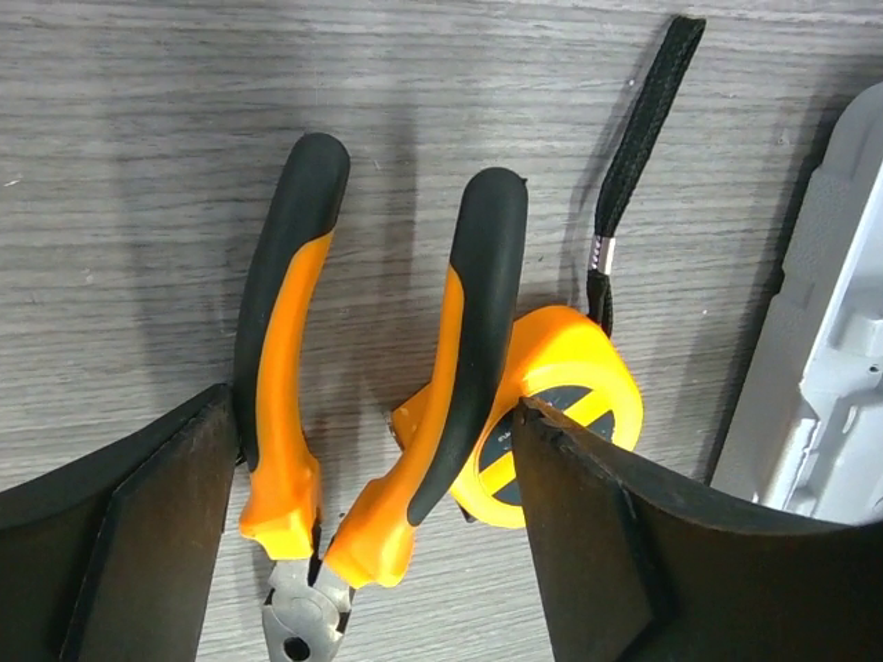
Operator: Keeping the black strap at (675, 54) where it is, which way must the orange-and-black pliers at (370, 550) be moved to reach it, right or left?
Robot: right
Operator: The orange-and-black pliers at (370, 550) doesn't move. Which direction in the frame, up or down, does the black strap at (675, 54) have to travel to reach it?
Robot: down
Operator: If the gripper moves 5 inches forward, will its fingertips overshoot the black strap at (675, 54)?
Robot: Yes
